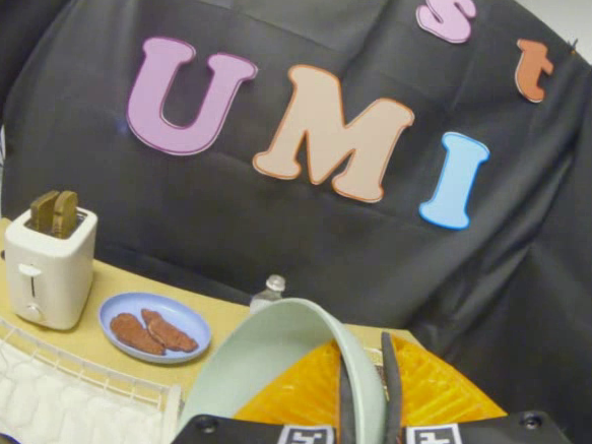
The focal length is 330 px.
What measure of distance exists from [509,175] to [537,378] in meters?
0.808

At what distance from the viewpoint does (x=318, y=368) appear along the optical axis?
0.363 feet

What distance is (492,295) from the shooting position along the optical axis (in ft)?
3.137

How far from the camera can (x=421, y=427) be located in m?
0.066

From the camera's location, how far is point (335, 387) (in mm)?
97

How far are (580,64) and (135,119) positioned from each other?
1.690 meters

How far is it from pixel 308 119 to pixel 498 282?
850 millimetres

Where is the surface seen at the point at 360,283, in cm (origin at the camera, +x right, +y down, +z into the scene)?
(17.8, 20.3, 91.7)

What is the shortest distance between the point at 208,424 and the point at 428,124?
37.98 inches

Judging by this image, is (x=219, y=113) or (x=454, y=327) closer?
(x=219, y=113)

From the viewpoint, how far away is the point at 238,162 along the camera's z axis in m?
0.810

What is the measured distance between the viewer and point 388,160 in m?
0.861

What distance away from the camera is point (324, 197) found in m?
0.860

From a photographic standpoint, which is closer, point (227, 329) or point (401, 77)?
point (227, 329)

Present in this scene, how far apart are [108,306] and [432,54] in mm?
1103

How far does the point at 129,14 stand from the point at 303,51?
1.768ft

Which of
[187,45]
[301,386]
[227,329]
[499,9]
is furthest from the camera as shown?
[499,9]

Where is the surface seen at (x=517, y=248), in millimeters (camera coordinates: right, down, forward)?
(753, 117, 964)

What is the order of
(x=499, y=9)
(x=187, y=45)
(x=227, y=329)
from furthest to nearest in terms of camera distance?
(x=499, y=9), (x=187, y=45), (x=227, y=329)

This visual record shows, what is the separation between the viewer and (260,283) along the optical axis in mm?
889

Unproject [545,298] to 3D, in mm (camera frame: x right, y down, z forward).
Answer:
(815, 315, 860)

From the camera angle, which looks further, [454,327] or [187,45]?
[454,327]

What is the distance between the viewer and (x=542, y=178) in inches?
36.40
